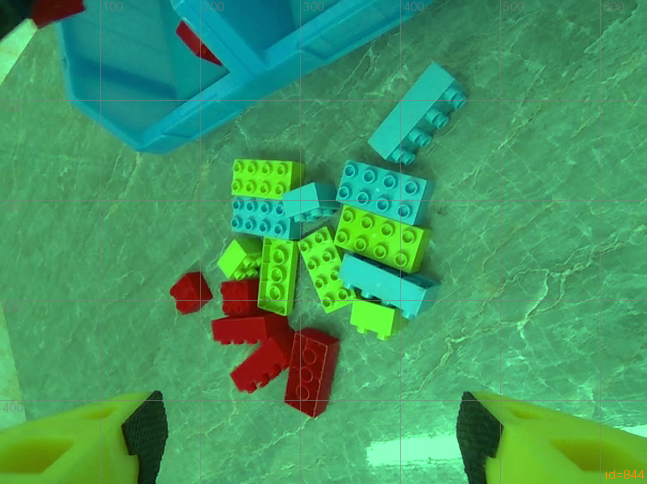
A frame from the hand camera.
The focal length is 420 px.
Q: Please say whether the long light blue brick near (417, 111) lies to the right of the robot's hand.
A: Yes.
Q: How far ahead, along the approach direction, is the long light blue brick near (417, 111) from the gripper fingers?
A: ~20.8 centimetres.
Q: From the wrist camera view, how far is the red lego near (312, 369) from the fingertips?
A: ~24.5 centimetres.
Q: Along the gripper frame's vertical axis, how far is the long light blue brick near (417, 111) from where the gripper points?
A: Up 3.8 centimetres.
